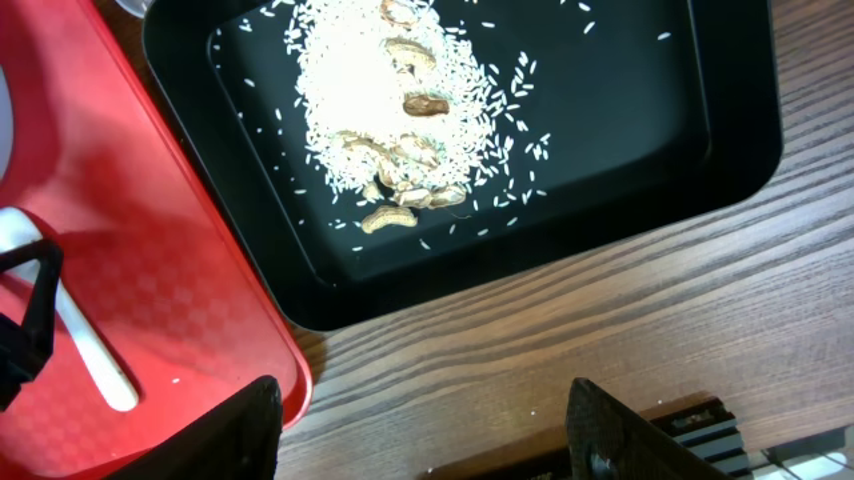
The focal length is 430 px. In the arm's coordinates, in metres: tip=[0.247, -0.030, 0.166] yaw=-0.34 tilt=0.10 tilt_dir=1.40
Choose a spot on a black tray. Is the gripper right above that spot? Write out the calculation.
Black tray: at (657, 111)
Where the gripper would land: (429, 205)
Error right in the image ≈ 0.123 m
Error up in the image ≈ 0.054 m
Image right, in the arm's axes = (cos(yaw), sin(yaw)) = (cos(-0.34), sin(-0.34)) = (0.943, -0.333)
Image up, in the arm's axes = (-sin(yaw), cos(yaw)) = (0.333, 0.943)
Move = error right × image right + error up × image up = 0.123 × (0.943, -0.333) + 0.054 × (0.333, 0.943) = (0.134, 0.010) m
New position = tip + move = (0.247, -0.030) + (0.134, 0.010) = (0.381, -0.020) m
Distance to move = √(0.134² + 0.010²) = 0.134 m
Lined up (within 0.02 m)? 0.134 ≥ 0.02, so no
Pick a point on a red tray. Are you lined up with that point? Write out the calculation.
Red tray: at (158, 278)
Where the gripper would land: (429, 205)
Error right in the image ≈ -0.179 m
Error up in the image ≈ -0.053 m
Image right, in the arm's axes = (cos(yaw), sin(yaw)) = (cos(-0.34), sin(-0.34)) = (0.943, -0.333)
Image up, in the arm's axes = (-sin(yaw), cos(yaw)) = (0.333, 0.943)
Move = error right × image right + error up × image up = -0.179 × (0.943, -0.333) + (-0.053) × (0.333, 0.943) = (-0.186, 0.010) m
New position = tip + move = (0.247, -0.030) + (-0.186, 0.010) = (0.061, -0.020) m
Distance to move = √((-0.186)² + 0.010²) = 0.186 m
Lined up (within 0.02 m)? 0.186 ≥ 0.02, so no
